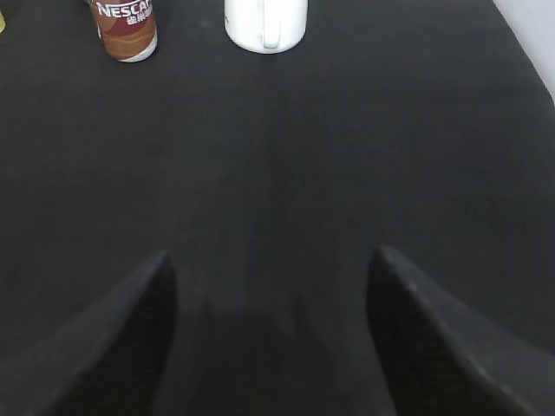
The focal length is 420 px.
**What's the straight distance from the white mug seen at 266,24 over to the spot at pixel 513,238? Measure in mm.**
262

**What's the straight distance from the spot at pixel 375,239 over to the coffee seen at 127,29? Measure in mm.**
269

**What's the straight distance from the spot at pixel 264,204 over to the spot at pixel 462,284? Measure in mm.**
138

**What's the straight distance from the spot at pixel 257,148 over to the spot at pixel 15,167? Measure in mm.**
180

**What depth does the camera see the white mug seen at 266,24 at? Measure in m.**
0.378

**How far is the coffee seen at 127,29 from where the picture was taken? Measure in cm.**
36.3

